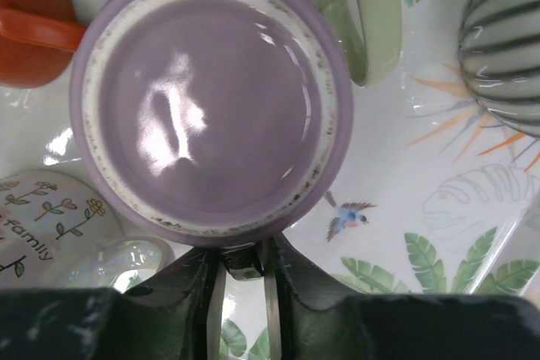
Input: If this photo were mirrored by mistake, on which side of the lilac mug at <212, 97> would the small orange mug at <7, 40> appear, right or left?
Output: Right
Input: Could the gripper sweep through the whole left half of the photo and hit the small orange mug at <7, 40>?
Output: Yes
